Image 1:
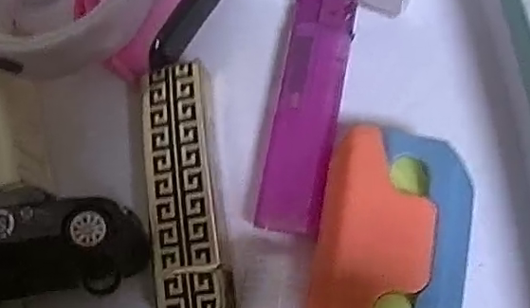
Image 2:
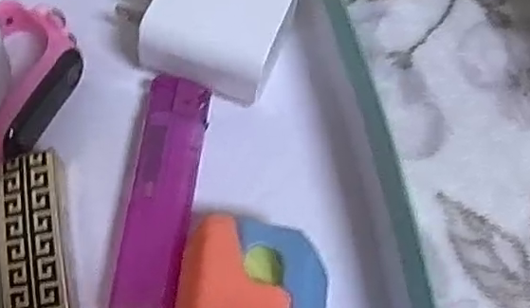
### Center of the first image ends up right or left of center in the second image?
Left.

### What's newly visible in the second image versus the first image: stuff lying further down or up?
Up.

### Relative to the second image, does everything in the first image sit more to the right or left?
Right.

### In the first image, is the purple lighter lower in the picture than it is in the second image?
No.

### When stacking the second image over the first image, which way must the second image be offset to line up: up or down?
Up.

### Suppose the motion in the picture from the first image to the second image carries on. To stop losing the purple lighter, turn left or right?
Left.

